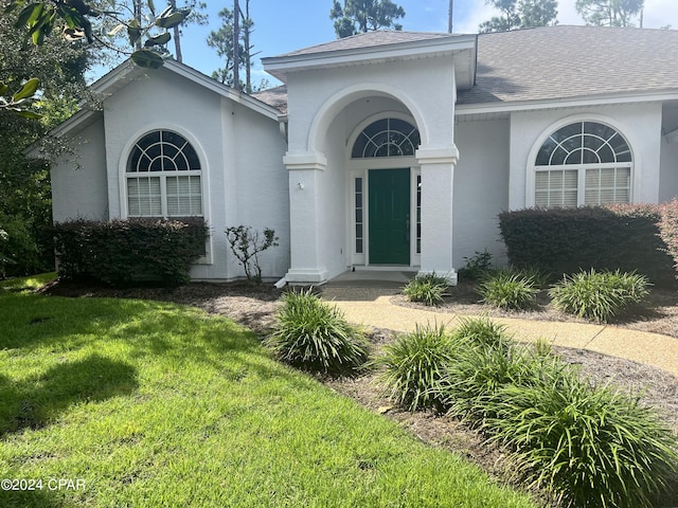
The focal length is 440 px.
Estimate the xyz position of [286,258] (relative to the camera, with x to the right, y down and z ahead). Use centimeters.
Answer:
(-118, 11, 998)

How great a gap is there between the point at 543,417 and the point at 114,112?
10650 mm

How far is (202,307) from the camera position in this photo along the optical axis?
7234 millimetres

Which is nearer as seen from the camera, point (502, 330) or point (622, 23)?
point (502, 330)

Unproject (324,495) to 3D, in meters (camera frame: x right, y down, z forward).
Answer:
(-0.08, 1.37, 2.50)

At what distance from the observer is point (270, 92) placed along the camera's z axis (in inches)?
507

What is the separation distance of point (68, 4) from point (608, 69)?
35.8 feet

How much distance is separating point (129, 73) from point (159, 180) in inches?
93.6

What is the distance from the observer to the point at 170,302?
764cm

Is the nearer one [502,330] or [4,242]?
[502,330]

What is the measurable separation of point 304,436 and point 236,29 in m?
28.3

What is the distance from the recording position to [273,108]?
9.53 metres

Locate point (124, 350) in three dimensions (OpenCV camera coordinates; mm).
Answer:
(-2359, 1066, 4859)

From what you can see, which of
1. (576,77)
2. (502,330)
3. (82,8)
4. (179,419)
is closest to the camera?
(82,8)

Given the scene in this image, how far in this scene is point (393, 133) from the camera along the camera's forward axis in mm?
10617

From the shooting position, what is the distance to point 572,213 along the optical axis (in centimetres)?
805

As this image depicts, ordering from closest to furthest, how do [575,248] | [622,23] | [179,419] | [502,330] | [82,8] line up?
[82,8], [179,419], [502,330], [575,248], [622,23]

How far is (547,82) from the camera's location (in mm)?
9797

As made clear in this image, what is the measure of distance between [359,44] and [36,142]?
703 centimetres

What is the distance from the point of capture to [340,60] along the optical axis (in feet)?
27.8

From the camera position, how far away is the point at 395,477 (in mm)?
2684

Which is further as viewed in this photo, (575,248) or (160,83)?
(160,83)

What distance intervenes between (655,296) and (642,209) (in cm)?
166
